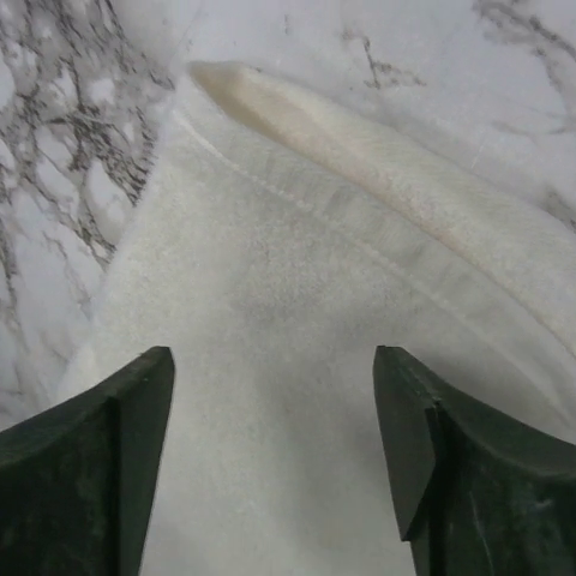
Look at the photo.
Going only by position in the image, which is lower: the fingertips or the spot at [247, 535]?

the spot at [247, 535]

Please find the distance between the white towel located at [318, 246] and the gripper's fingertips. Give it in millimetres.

44 mm

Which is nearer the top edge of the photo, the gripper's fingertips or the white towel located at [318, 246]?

the white towel located at [318, 246]

